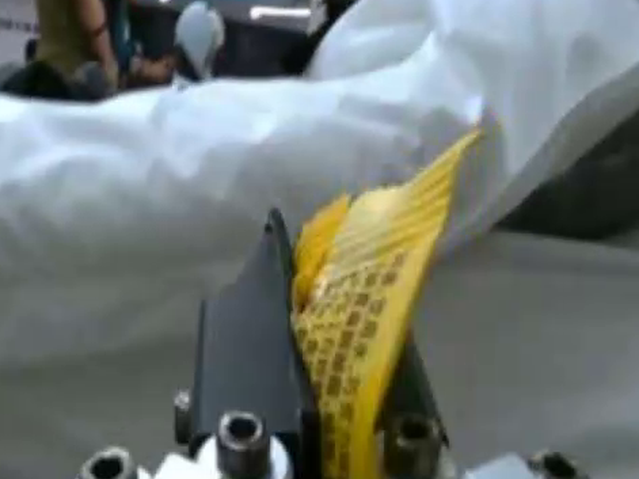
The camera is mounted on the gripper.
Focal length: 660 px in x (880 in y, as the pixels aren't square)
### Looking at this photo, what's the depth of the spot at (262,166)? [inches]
approx. 17.5 inches

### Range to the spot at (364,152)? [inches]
approx. 18.3 inches

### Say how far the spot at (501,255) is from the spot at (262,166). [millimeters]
approx. 197 millimeters

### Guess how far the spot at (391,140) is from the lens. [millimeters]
approx. 473 millimeters

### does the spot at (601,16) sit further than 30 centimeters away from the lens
yes

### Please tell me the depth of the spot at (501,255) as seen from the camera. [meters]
approx. 0.523 meters

